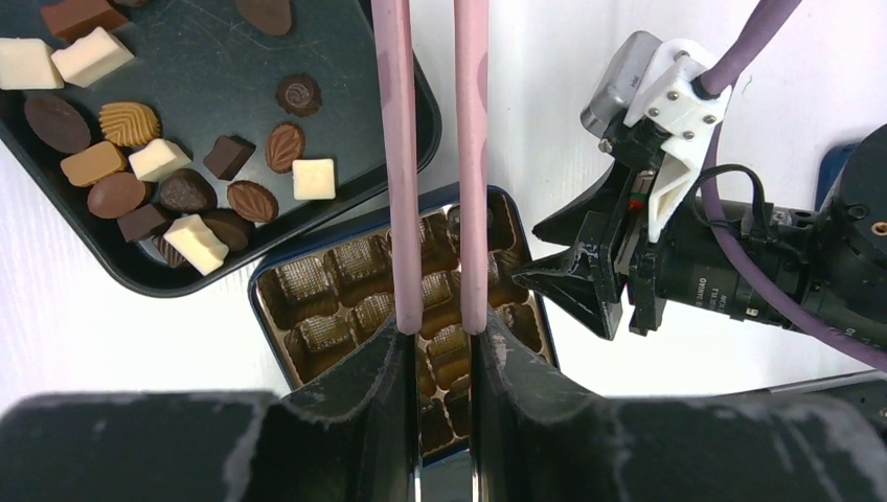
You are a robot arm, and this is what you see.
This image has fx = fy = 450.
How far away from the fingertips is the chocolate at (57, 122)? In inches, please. From the end effector fingertips to the chocolate at (57, 122) it is 11 inches.
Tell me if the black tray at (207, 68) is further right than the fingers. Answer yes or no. no
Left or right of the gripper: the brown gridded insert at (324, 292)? To bring the tool in line with the brown gridded insert at (324, 292), nudge it left.
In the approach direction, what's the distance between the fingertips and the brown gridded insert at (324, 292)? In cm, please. The remaining forward travel before the fingers are even with the brown gridded insert at (324, 292) is 9 centimeters.
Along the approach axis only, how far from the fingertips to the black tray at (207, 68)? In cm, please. Projected onto the approach axis, the distance from the fingertips to the black tray at (207, 68) comes to 20 centimeters.
